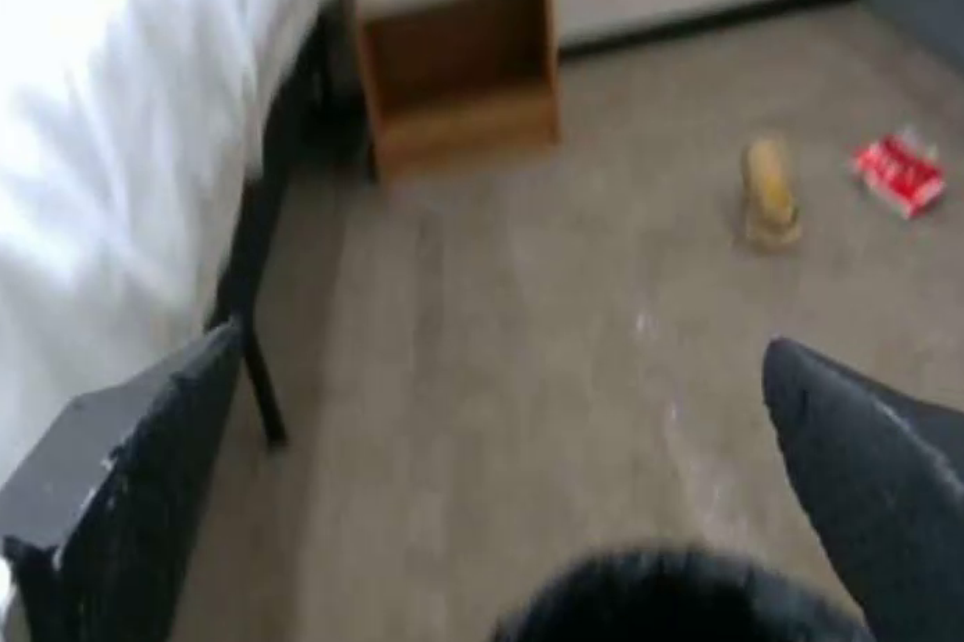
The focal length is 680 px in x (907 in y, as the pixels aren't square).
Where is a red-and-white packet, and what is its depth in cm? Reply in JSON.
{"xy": [898, 173], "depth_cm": 112.8}
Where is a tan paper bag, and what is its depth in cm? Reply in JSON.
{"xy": [768, 195], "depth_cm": 107.8}
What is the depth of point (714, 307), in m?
1.02
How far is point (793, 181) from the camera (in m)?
1.22
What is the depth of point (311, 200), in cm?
149.3
